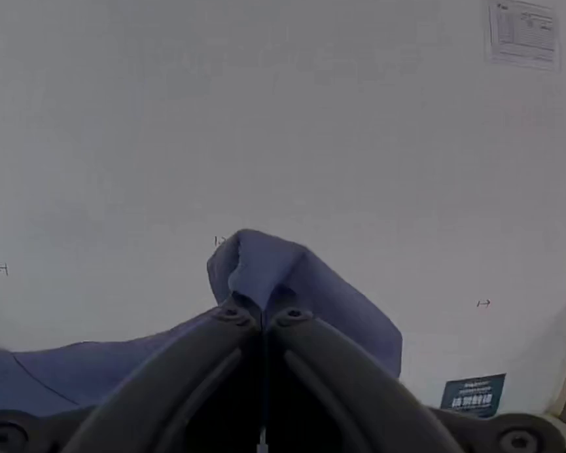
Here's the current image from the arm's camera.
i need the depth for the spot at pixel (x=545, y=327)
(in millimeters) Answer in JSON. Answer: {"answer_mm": 826}
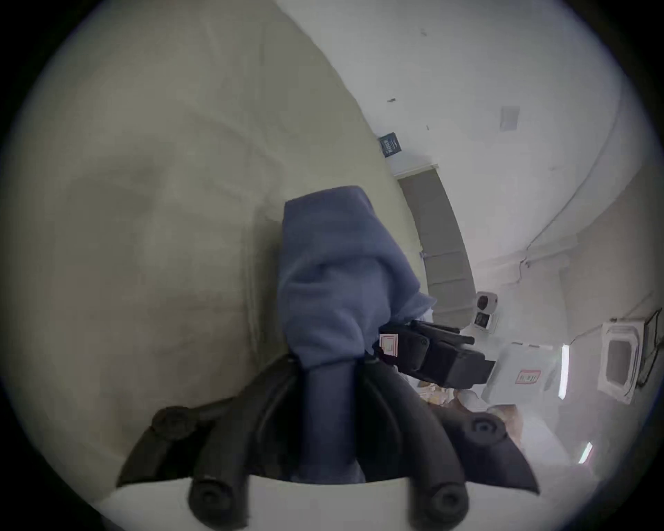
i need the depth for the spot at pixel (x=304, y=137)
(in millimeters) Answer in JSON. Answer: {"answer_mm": 186}
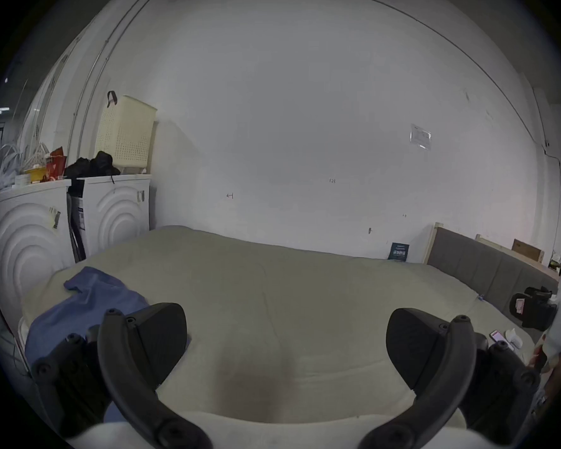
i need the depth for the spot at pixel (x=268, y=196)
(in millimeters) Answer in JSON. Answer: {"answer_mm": 1137}
